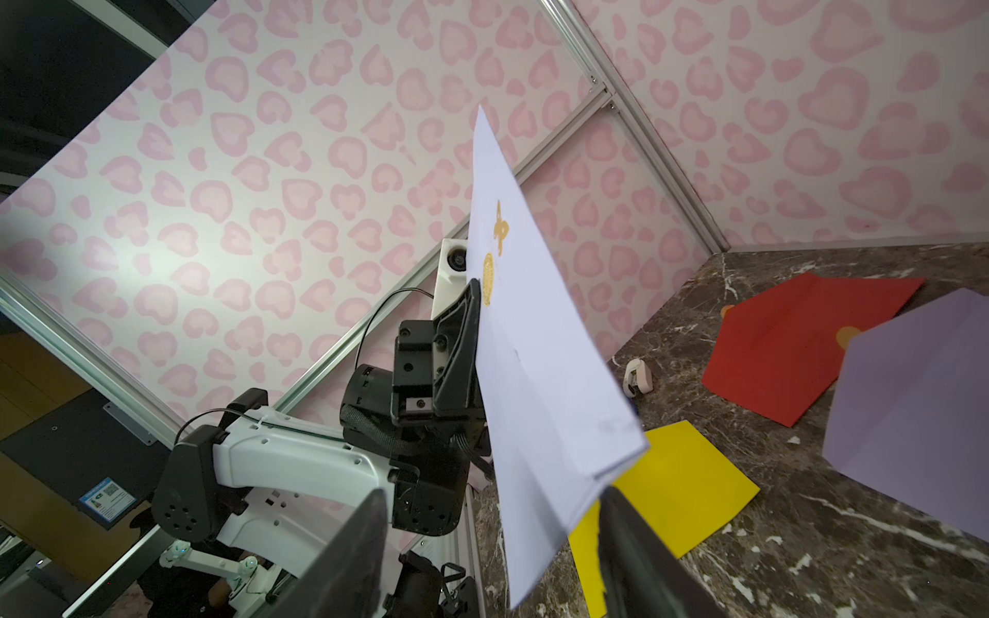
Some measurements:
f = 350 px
Query: quick depth q: does the gold seal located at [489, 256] need to go farther from the cam or closer to the cam to get to the yellow envelope?
Result: farther
Query: to avoid bumping into the yellow envelope, should the gripper go left or right?
Result: left
Query: Which direction, right or left, would a robot push the yellow envelope to get it to the gold seal?
Result: left
Query: Is the gold seal down or up from the yellow envelope as it appears in the image?
Result: up
